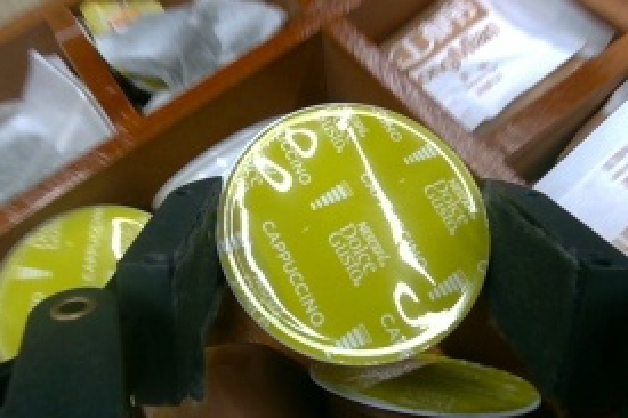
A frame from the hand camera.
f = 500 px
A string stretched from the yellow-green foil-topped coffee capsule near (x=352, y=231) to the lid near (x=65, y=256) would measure 8.6 cm.
